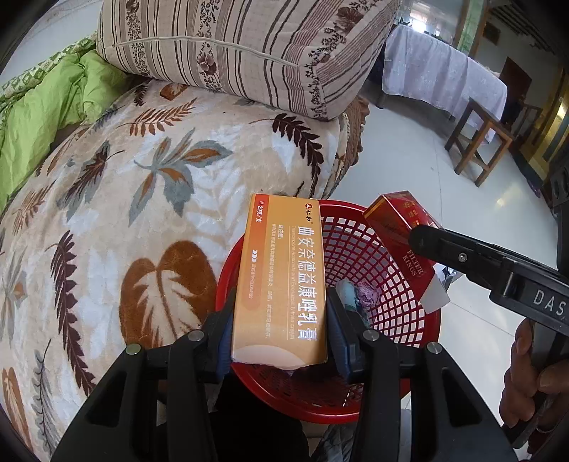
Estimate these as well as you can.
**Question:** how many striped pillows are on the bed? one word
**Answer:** one

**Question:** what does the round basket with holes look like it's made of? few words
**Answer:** red plastic

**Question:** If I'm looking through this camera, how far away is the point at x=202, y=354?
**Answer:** 0.069 m

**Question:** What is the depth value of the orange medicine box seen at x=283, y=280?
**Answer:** 0.108 m

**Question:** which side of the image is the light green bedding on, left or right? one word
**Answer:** left

